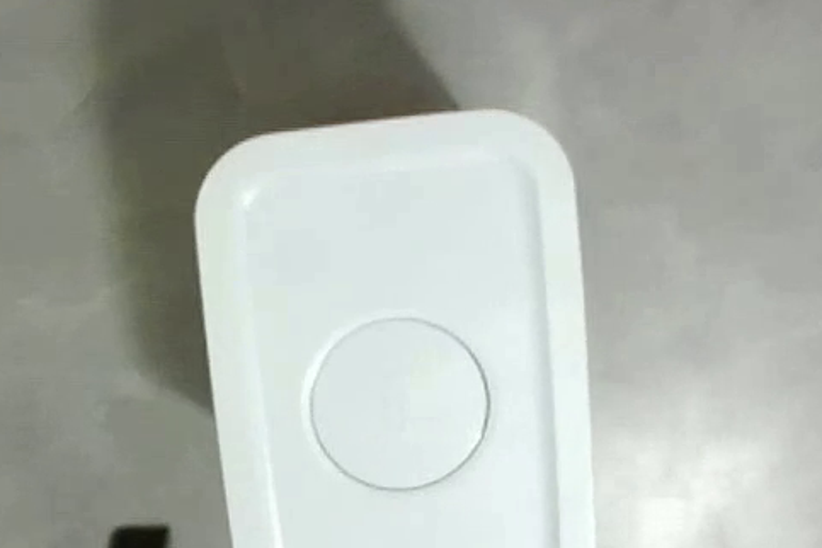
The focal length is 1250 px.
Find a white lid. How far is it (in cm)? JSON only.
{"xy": [390, 274], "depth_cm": 34.6}
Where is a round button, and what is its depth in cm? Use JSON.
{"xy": [399, 385], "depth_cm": 35.3}
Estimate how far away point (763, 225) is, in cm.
49.3
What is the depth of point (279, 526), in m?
0.369
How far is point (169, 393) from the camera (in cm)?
53.7
